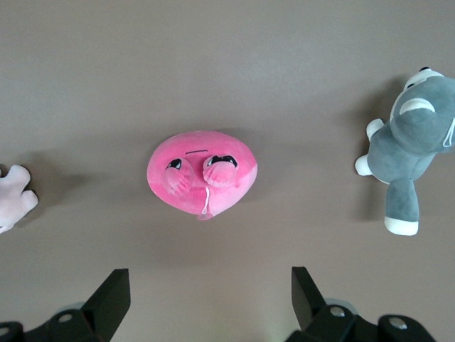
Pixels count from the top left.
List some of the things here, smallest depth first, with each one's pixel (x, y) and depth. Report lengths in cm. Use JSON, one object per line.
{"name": "gray plush toy", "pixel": [421, 126], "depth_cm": 38.8}
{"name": "pink plush toy", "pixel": [202, 174], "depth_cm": 40.0}
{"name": "white plush toy", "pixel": [15, 202], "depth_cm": 53.0}

